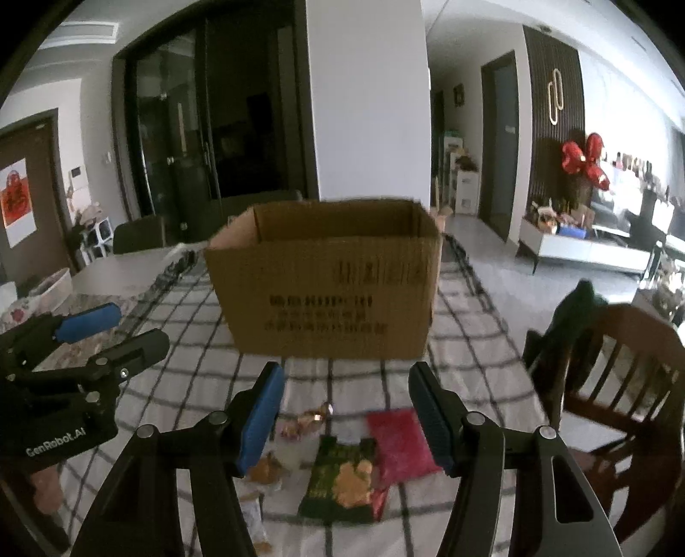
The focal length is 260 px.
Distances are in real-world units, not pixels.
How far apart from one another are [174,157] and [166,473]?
1.97 metres

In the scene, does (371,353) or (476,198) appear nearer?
(371,353)

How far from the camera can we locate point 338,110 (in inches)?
42.45

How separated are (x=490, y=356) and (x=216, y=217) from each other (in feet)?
2.63

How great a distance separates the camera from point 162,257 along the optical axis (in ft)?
2.14

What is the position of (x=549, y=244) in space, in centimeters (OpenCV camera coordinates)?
(163.0, -40.7, 163.1)

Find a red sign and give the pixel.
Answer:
[13, 199]

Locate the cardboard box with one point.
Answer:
[330, 296]

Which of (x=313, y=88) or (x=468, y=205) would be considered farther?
(x=468, y=205)

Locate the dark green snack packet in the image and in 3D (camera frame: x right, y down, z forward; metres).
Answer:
(343, 480), at (-0.003, 0.137, 0.161)

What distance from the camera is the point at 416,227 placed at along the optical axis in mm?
328

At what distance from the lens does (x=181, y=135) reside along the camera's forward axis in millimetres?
1252

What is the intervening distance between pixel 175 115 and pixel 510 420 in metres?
2.09

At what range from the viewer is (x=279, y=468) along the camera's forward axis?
188mm

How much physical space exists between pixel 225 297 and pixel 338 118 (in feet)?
4.01

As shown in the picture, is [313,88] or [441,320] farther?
[313,88]

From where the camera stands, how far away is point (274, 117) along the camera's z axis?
128.5 cm

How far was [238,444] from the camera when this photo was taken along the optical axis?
6.5 cm

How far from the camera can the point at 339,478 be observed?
0.16m

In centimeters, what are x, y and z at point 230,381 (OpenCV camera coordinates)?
(-13.6, 10.2, 27.9)
